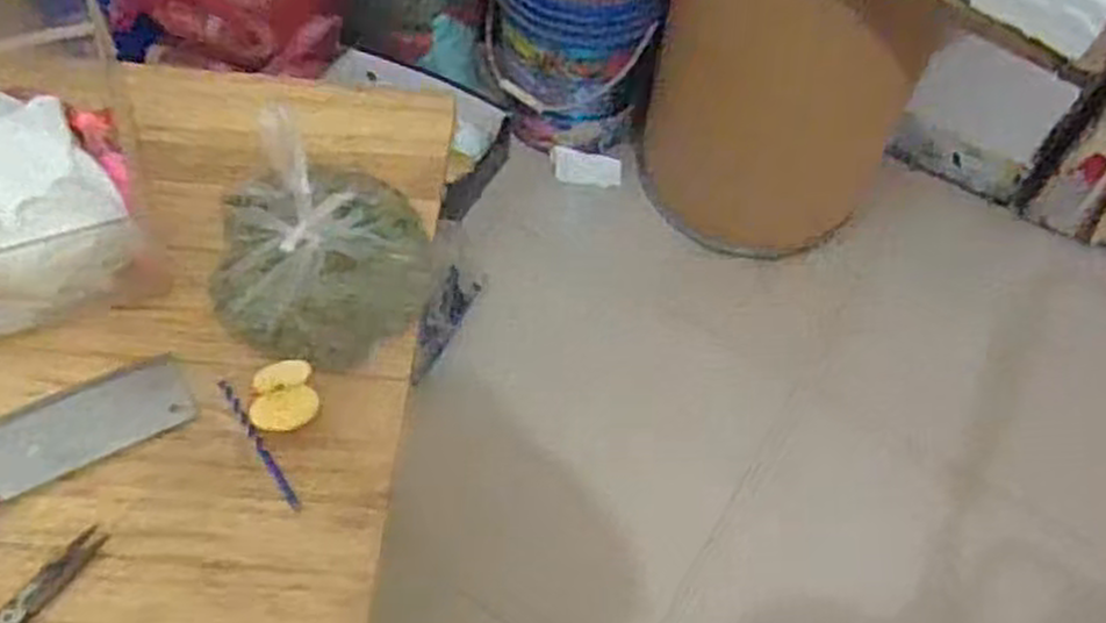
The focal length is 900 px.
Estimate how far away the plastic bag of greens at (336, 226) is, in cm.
85.0
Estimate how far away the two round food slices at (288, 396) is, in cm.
78.0
